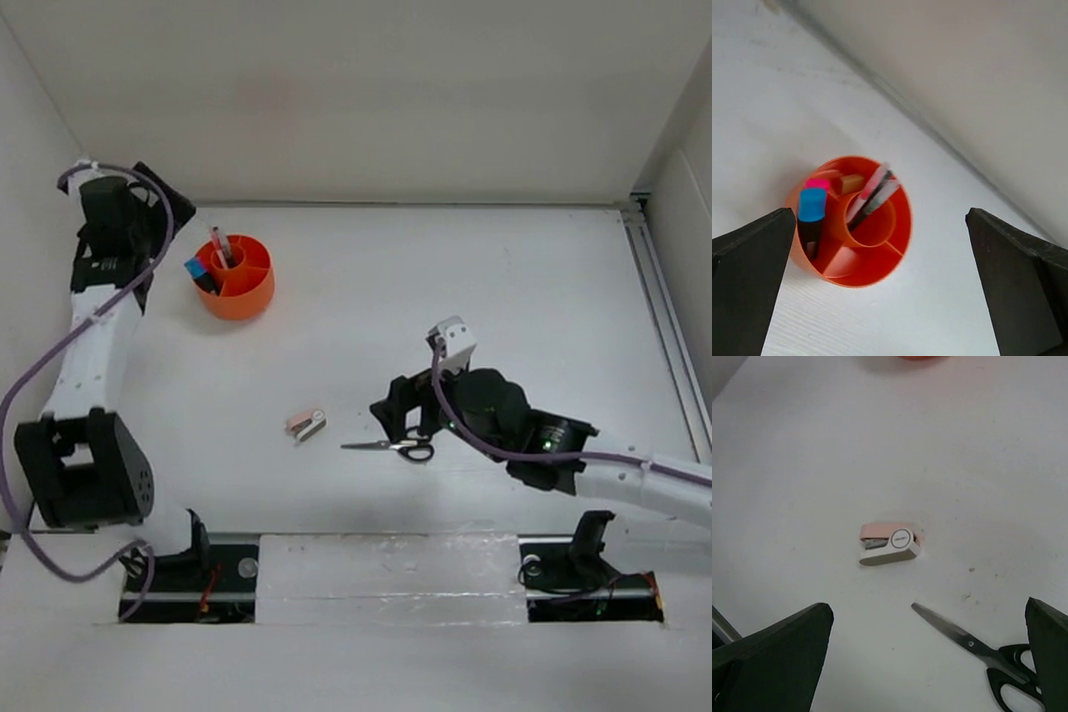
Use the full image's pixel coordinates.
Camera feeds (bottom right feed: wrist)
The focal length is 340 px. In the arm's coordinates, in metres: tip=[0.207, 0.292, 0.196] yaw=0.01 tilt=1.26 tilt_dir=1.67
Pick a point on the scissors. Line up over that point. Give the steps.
Scissors: at (985, 657)
Going straight down, the gripper lands at: (991, 653)
Error right in the image ≈ -0.004 m
Error up in the image ≈ -0.004 m
Image right, in the arm's axes = (cos(yaw), sin(yaw)) = (cos(0.01), sin(0.01)) = (1.000, 0.010)
Image up, in the arm's axes = (-sin(yaw), cos(yaw)) = (-0.010, 1.000)
Move = error right * image right + error up * image up = -0.004 * (1.000, 0.010) + (-0.004) * (-0.010, 1.000) = (-0.004, -0.004) m
Goal = tip + move = (0.207, 0.292) + (-0.004, -0.004) = (0.203, 0.288) m
Length of the move = sqrt((-0.004)^2 + (-0.004)^2) = 0.006 m
Lined up already (within 0.02 m)? 0.006 < 0.02, so yes
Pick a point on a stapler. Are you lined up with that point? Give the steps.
Stapler: at (888, 543)
Going straight down, the gripper lands at: (991, 653)
Error right in the image ≈ -0.090 m
Error up in the image ≈ 0.107 m
Image right, in the arm's axes = (cos(yaw), sin(yaw)) = (cos(0.01), sin(0.01)) = (1.000, 0.010)
Image up, in the arm's axes = (-sin(yaw), cos(yaw)) = (-0.010, 1.000)
Move = error right * image right + error up * image up = -0.090 * (1.000, 0.010) + 0.107 * (-0.010, 1.000) = (-0.091, 0.106) m
Goal = tip + move = (0.207, 0.292) + (-0.091, 0.106) = (0.116, 0.398) m
Length of the move = sqrt((-0.091)^2 + 0.106^2) = 0.140 m
Lined up (within 0.02 m)? 0.140 >= 0.02, so no
